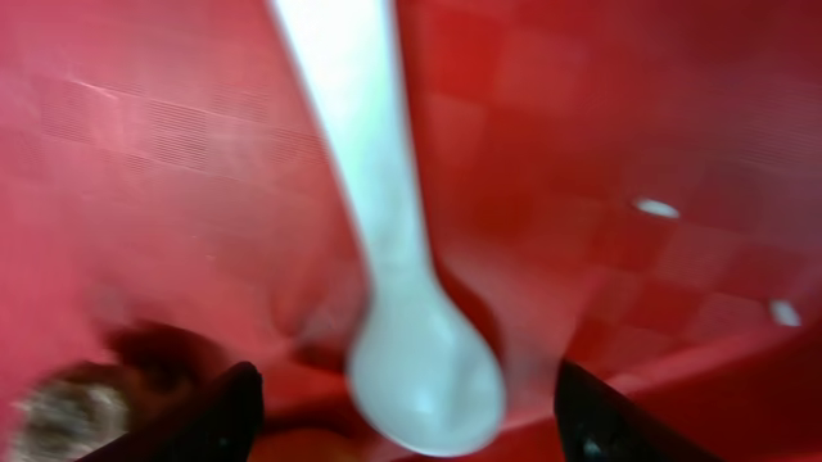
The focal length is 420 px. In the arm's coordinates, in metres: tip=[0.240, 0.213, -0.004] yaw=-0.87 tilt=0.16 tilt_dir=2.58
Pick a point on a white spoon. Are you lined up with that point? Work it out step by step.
White spoon: pixel (384, 193)
Going straight down, the gripper lands at: (407, 376)
Error right in the image ≈ -0.004 m
Error up in the image ≈ 0.044 m
Image right, in the arm's axes = (cos(yaw), sin(yaw)) = (cos(-0.87), sin(-0.87)) = (0.645, -0.764)
Image up, in the arm's axes = (-sin(yaw), cos(yaw)) = (0.764, 0.645)
Move = error right × image right + error up × image up = -0.004 × (0.645, -0.764) + 0.044 × (0.764, 0.645) = (0.031, 0.031) m
New position = tip + move = (0.240, 0.213) + (0.031, 0.031) = (0.271, 0.244) m
Length of the move = √(0.031² + 0.031²) = 0.044 m
Lined up (within 0.02 m)? 0.044 ≥ 0.02, so no
